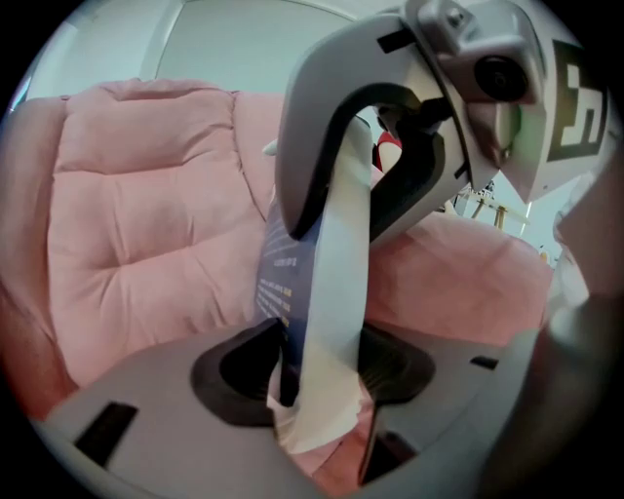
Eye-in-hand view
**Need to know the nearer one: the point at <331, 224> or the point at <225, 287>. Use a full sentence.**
Between the point at <331, 224> and the point at <225, 287>, the one that comes first in depth is the point at <331, 224>.

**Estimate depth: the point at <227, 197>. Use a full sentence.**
Seen from the camera, the point at <227, 197> lies at a depth of 179mm.

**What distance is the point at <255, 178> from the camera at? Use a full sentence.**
The distance from the camera to the point at <255, 178> is 192mm.

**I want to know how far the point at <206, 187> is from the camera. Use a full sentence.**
The point at <206, 187> sits 176mm from the camera.

